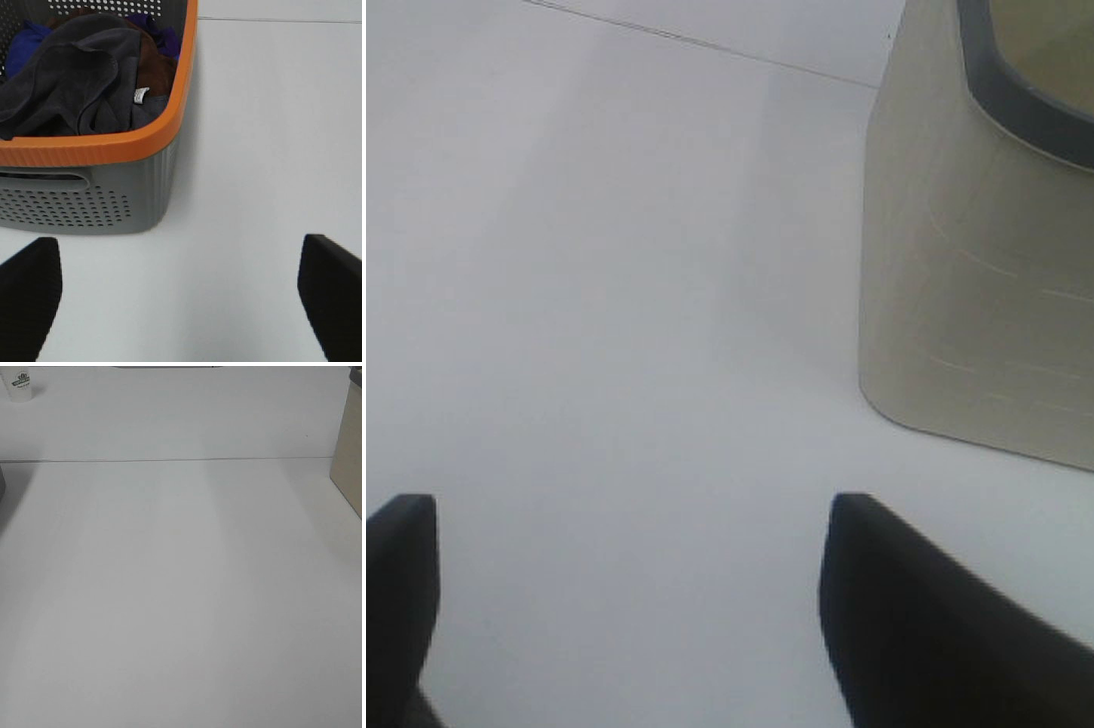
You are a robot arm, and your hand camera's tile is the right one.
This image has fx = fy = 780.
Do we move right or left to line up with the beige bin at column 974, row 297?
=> Easy: right.
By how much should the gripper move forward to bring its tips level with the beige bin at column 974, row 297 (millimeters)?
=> The beige bin at column 974, row 297 is 230 mm ahead.
